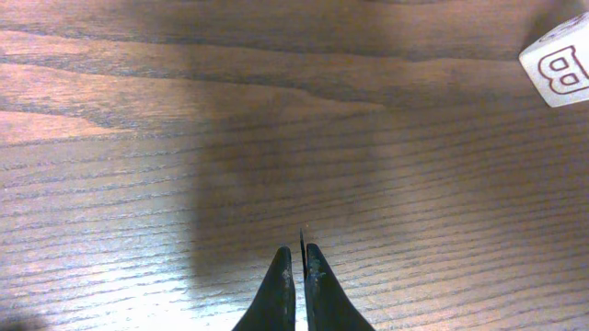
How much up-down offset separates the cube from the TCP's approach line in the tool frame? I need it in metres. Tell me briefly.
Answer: Looks like 0.060 metres up.
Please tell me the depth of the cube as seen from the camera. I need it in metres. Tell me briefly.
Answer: Close to 0.124 metres.
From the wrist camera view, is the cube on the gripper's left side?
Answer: no
